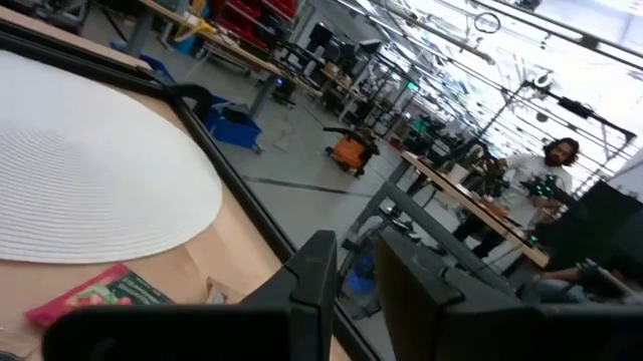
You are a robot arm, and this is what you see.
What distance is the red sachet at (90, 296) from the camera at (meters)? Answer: 0.23 m
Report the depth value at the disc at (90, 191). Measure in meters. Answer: 0.31 m
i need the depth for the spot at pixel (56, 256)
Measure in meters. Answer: 0.24 m
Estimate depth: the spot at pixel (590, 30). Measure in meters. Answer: 3.28 m
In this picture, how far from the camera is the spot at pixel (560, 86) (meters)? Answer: 3.62 m
